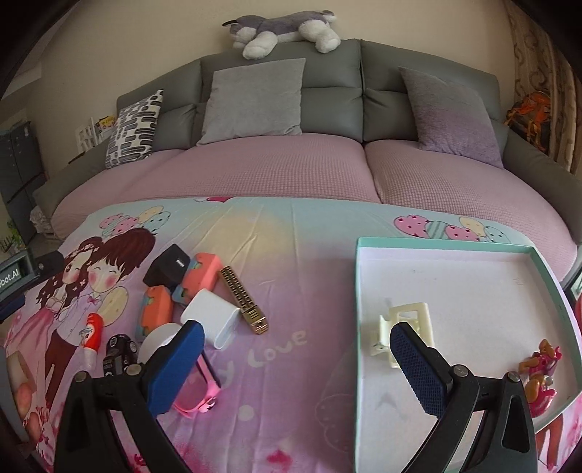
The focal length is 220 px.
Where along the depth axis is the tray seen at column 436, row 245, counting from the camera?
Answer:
22.0cm
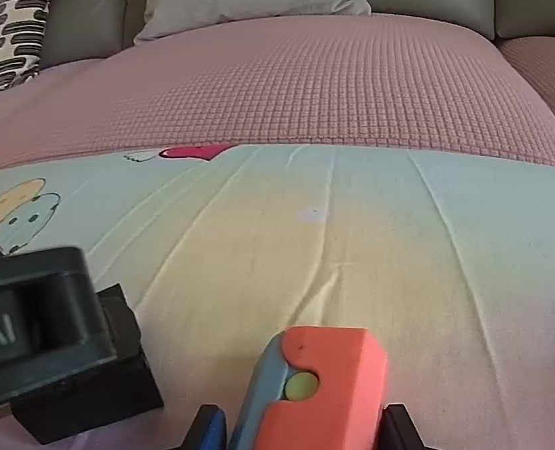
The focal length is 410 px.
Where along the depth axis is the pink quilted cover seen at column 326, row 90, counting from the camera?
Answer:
33.4cm
